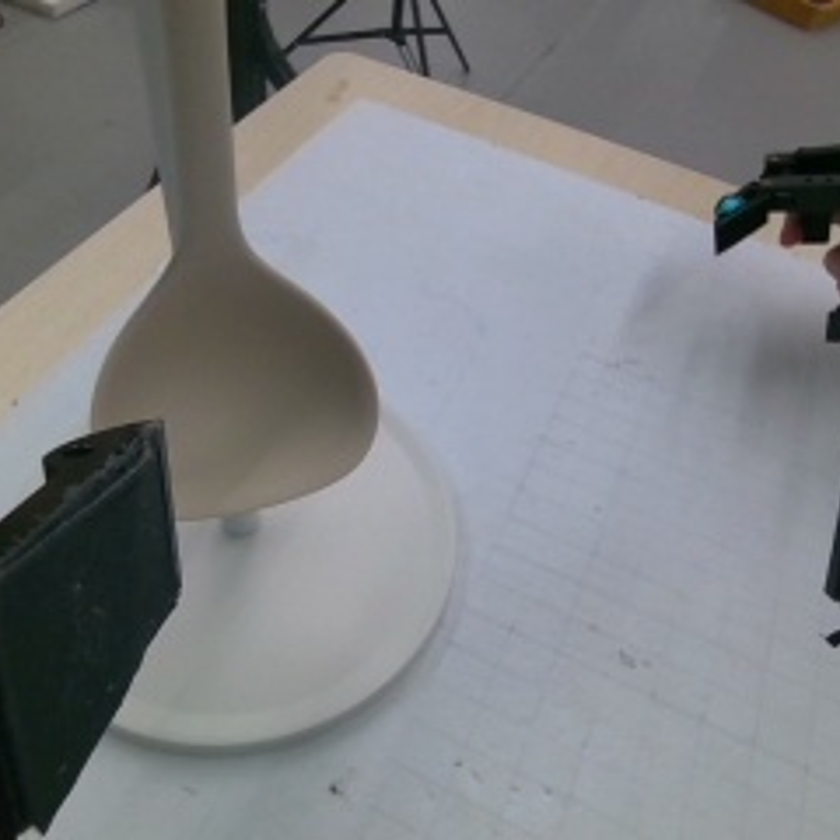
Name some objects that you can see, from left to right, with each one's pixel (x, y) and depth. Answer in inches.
- beige plastic ladle: [260, 393]; 9.6 in
- white round stand: [285, 628]; 13.1 in

